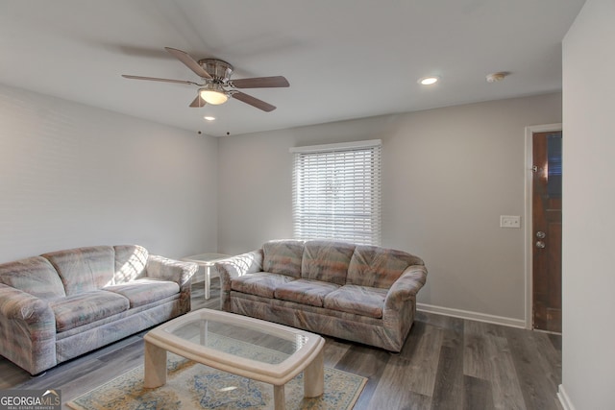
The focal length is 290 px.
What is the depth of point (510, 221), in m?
3.21
